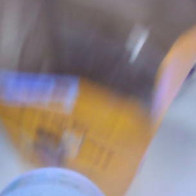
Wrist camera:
**Question:** The bag at 78,117 or the point at 72,141: which one is farther away from the camera?
**Answer:** the point at 72,141

**Question:** The point at 117,133 or the point at 185,90: which one is farther away from the camera?
**Answer:** the point at 185,90

**Question:** The point at 186,179 or the point at 5,38: which one is farther away from the camera?
**Answer:** the point at 186,179

**Question:** The point at 76,54 or the point at 182,150: which one is farther away from the camera?
**Answer:** the point at 182,150

**Question:** Next, the distance between the point at 186,179 and the bag at 78,117. Answer in millimetres. Roughly is fine.
**Answer:** 290 mm

**Question:** What's the as-the-crow-flies distance from the point at 76,54 to the point at 117,133 in millimetres? Roughly is fine.
**Answer:** 136 mm

